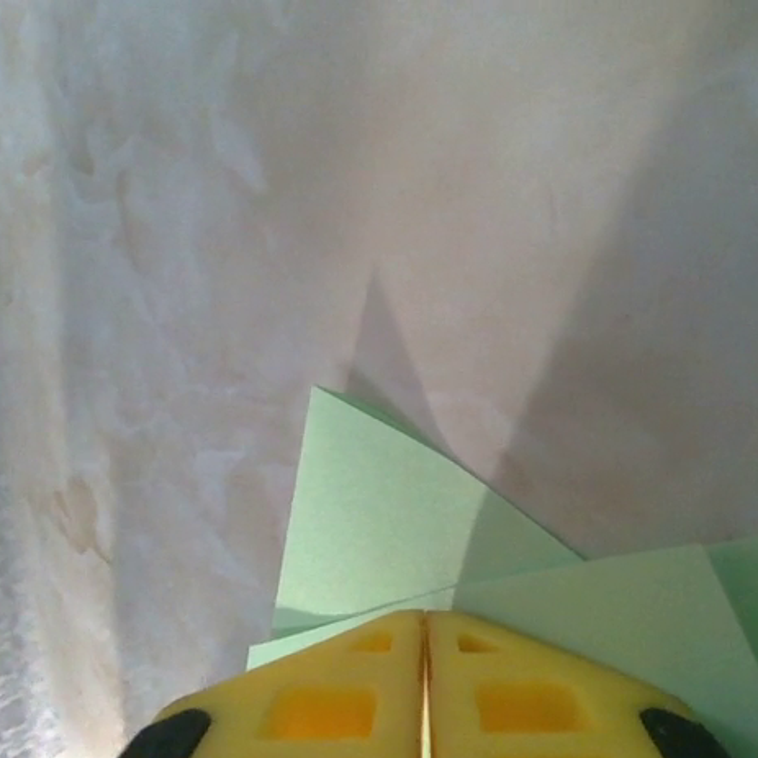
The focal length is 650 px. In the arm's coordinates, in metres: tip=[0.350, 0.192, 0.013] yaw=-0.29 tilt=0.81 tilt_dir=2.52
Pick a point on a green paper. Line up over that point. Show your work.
Green paper: at (388, 519)
Spot straight below the gripper: (438, 637)
Gap right in the image ≈ -0.009 m
Gap up in the image ≈ 0.016 m
Image right, in the arm's axes = (cos(yaw), sin(yaw)) = (cos(-0.29), sin(-0.29)) = (0.958, -0.286)
Image up, in the arm's axes = (-sin(yaw), cos(yaw)) = (0.286, 0.958)
Move = gap right × image right + gap up × image up = -0.009 × (0.958, -0.286) + 0.016 × (0.286, 0.958) = (-0.004, 0.018) m
Goal = tip + move = (0.350, 0.192) + (-0.004, 0.018) = (0.346, 0.210) m
Distance to move = √((-0.004)² + 0.018²) = 0.018 m
Lined up to begin with (within 0.02 m)? 0.018 < 0.02, so yes
